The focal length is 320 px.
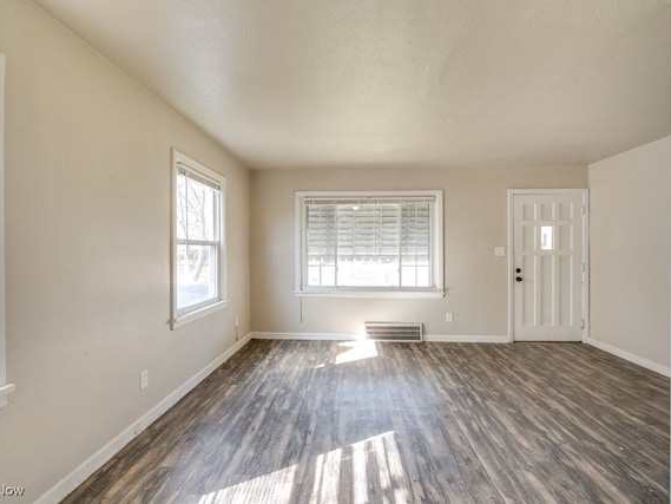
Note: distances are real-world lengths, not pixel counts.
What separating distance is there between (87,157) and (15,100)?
1.40 ft

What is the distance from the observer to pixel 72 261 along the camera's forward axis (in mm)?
1724

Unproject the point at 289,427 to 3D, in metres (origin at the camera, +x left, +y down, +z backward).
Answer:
(0.33, 1.26, -2.32)

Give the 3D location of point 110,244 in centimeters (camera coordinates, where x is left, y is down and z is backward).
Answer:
(139, -4, -200)

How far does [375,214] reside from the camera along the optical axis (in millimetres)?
4589

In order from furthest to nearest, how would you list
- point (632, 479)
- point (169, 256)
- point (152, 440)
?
point (169, 256) > point (152, 440) > point (632, 479)

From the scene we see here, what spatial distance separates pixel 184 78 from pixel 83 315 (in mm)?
1590

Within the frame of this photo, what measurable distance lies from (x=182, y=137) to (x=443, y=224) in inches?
131

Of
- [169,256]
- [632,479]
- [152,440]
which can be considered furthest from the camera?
[169,256]

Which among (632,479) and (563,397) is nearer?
(632,479)

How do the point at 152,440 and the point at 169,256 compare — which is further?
the point at 169,256

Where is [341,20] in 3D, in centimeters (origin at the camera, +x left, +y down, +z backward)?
(-3, -112, -157)

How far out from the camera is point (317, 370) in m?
3.45

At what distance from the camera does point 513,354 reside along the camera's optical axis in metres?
3.92

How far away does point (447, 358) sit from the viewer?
12.6 feet

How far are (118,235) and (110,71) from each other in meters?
1.01

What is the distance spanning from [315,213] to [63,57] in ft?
10.5

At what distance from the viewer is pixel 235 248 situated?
409cm

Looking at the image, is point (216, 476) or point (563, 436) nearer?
point (216, 476)

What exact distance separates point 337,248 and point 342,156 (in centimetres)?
131

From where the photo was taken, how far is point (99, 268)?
1914 mm

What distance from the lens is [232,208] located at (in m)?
3.99

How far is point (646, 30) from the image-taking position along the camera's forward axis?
5.40 feet
